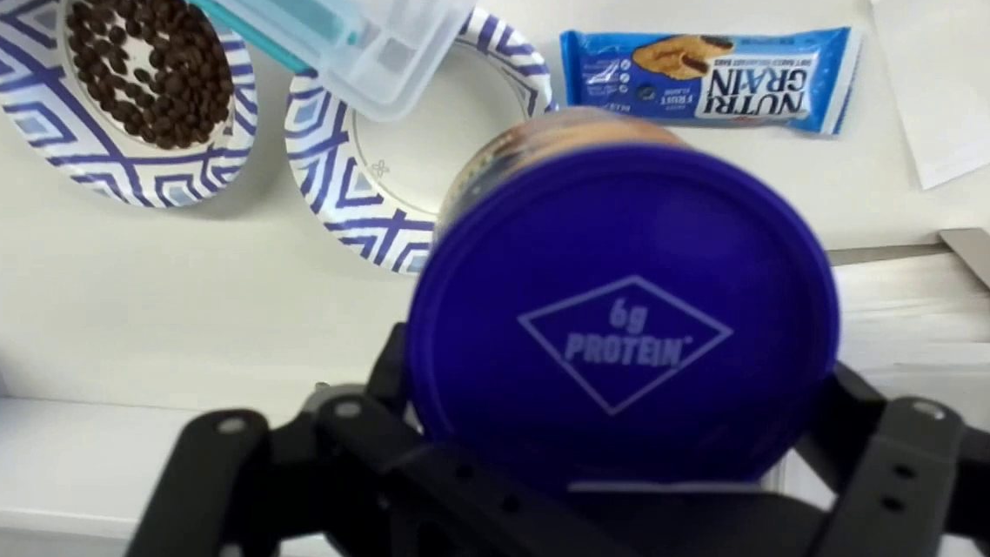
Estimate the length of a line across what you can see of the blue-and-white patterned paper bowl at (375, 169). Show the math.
True span ≈ 14.0 cm
Opposite edges: (320, 218), (490, 15)
Apparent span = √((490 - 320)² + (218 - 15)²) = 265 px
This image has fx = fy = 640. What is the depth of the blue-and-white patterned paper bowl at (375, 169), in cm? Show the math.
Depth = focal length × true span / apparent span = 640 × 14.0 / 265 = 33.8 cm
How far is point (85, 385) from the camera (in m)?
0.514
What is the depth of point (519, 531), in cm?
7.8
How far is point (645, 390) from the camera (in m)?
0.131
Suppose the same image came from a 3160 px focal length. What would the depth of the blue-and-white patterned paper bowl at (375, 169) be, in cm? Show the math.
Depth = focal length × true span / apparent span = 3160 × 14.0 / 265 = 166.9 cm
